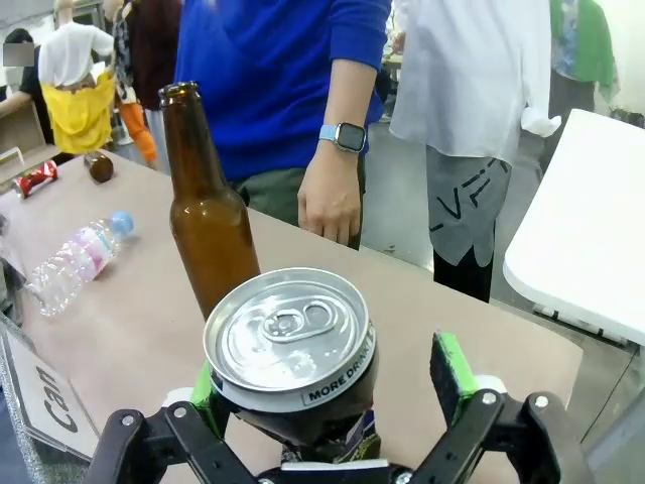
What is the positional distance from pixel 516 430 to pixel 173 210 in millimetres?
223

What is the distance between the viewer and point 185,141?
0.675 ft

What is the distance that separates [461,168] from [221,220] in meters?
0.73

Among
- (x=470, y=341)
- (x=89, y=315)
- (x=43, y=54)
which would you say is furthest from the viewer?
(x=43, y=54)

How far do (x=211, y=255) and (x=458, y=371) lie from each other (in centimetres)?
17.3

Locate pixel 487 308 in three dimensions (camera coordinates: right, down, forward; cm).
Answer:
(14.1, 4.9, 28.8)

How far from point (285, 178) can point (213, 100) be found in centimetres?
17.9

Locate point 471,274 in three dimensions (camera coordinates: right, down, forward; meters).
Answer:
(0.410, 0.067, 0.952)

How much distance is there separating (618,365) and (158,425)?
1666 millimetres

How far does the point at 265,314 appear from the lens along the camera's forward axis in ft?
0.40

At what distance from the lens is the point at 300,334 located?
0.377 feet

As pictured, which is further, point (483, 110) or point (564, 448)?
point (483, 110)

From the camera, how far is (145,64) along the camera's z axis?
163.1 cm

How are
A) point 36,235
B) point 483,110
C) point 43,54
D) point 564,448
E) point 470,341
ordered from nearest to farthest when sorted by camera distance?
point 564,448, point 470,341, point 36,235, point 483,110, point 43,54

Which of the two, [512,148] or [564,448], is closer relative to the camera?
[564,448]

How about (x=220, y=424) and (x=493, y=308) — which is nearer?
(x=220, y=424)

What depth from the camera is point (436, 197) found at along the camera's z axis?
35.89 inches

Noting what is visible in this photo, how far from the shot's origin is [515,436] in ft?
0.29

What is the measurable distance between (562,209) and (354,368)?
47.7 centimetres

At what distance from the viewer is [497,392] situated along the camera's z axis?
0.325 feet

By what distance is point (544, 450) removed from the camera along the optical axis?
0.07 m

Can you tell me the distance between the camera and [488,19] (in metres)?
0.62

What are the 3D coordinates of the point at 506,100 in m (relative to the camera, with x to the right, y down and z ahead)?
(0.422, -0.344, 0.715)
